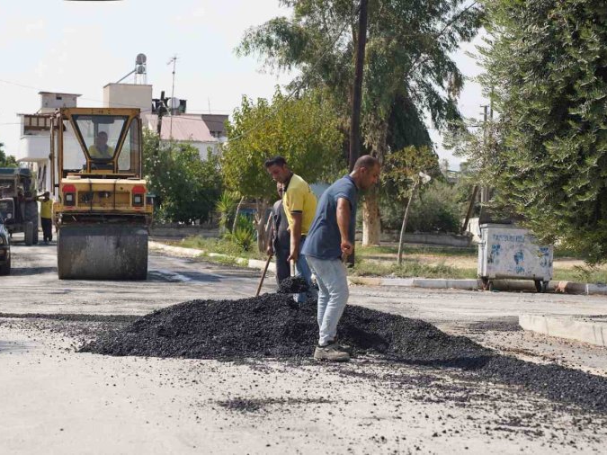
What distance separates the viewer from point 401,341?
981 centimetres

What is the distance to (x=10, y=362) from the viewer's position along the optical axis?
8307mm

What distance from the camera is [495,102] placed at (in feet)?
37.4

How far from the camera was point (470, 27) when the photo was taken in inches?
1591

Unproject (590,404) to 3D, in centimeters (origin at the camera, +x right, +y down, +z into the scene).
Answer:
(202, 124, 702)

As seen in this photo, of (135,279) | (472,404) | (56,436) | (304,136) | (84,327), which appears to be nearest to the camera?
(56,436)

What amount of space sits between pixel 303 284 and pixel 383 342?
1.98 metres

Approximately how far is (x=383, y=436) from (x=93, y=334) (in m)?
5.31

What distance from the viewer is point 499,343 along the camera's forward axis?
35.4 ft

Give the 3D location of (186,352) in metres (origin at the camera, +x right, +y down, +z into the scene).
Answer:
(-1.08, 1.16, 9.18)

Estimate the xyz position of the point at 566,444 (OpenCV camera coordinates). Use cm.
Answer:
(153, 126, 579)

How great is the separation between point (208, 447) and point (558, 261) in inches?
1260

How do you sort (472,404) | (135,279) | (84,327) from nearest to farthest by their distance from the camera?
(472,404), (84,327), (135,279)

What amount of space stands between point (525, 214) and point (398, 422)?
5727 mm

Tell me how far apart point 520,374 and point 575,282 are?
46.0ft

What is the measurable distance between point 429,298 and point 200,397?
36.2ft

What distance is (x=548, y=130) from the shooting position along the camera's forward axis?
35.0ft

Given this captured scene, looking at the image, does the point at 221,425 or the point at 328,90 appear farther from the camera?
the point at 328,90

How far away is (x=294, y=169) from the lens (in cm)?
3591

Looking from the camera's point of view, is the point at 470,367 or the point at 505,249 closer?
the point at 470,367

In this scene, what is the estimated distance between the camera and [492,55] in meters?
11.4

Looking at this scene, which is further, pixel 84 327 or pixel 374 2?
pixel 374 2

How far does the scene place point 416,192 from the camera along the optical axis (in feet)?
133
